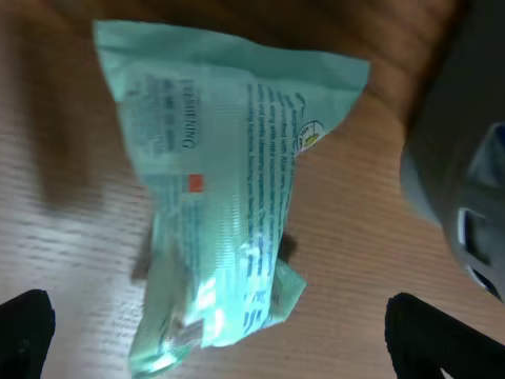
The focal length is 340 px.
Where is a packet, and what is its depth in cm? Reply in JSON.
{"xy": [228, 101], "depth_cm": 9.6}
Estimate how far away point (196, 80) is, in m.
0.10
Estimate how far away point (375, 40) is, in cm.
14.0
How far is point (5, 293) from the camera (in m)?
0.14
